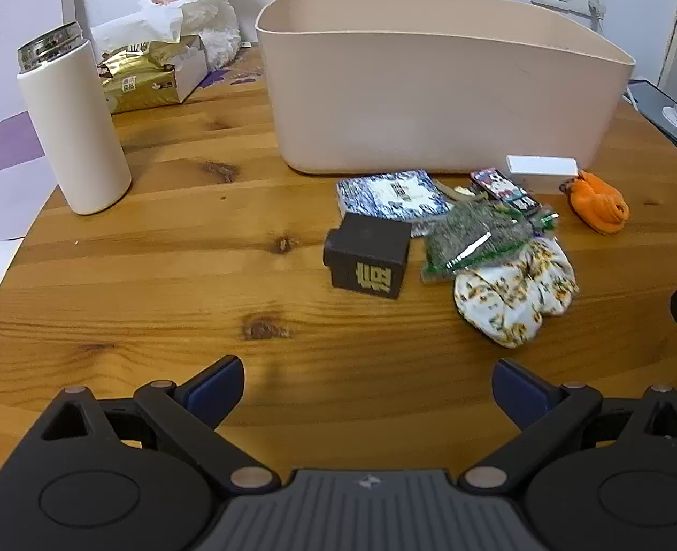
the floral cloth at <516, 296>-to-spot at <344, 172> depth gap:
10.0 cm
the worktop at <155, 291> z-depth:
23.6 cm
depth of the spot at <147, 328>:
21.7 cm
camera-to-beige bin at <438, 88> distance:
22.9 cm
